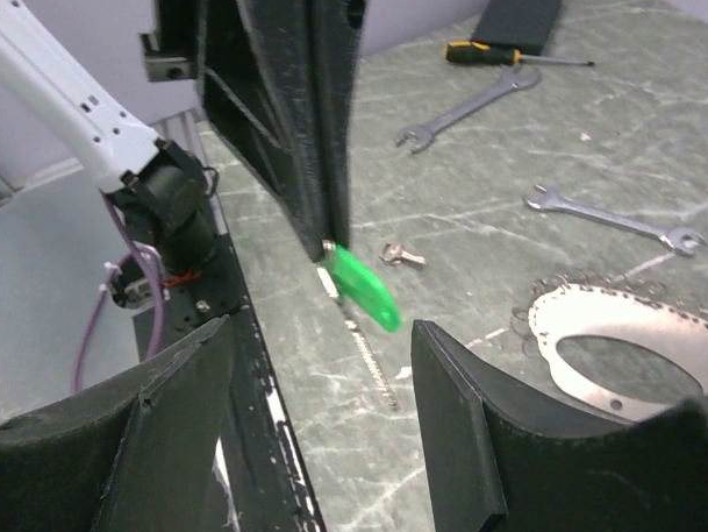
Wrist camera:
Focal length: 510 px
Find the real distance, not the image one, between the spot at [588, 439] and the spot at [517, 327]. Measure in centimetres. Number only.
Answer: 45.0
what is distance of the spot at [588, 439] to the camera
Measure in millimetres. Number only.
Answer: 44
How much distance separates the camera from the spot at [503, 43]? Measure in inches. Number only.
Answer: 27.7
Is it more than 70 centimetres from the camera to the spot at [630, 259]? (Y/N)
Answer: N
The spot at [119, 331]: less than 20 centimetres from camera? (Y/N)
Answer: N
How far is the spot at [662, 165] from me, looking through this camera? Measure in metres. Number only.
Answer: 0.559
